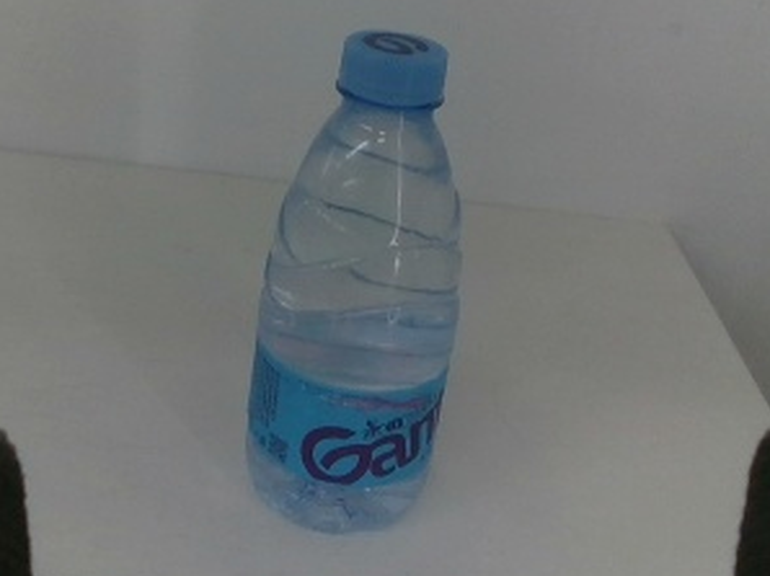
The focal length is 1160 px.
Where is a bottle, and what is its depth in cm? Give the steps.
Pixel: (360, 295)
Opposite edges: (327, 531), (398, 35)
Size in the image = √((398 - 327)² + (531 - 35)²) = 501 px
Real size ≈ 16.4 cm
Distance from the camera = focal length × real size / size in the image = 1160 × 16.4 / 501 = 38.0 cm
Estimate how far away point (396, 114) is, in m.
0.340
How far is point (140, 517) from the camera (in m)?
0.390
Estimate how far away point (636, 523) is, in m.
0.422
